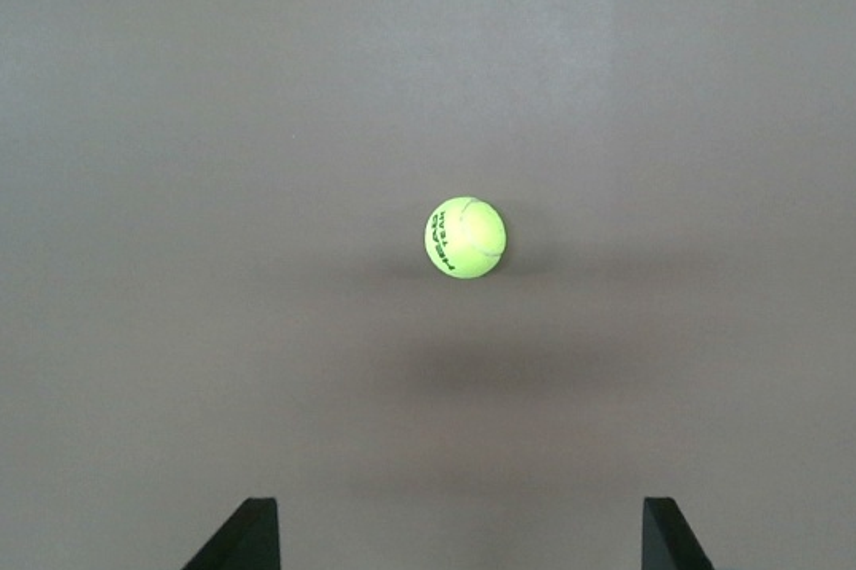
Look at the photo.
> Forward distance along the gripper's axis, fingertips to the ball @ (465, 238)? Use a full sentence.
The approach-axis offset between the TCP and the ball @ (465, 238) is 327 millimetres.
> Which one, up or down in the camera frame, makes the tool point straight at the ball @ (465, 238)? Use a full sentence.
In the camera picture, the vertical way to aim at the ball @ (465, 238) is up.
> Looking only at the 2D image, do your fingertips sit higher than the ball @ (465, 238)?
No.
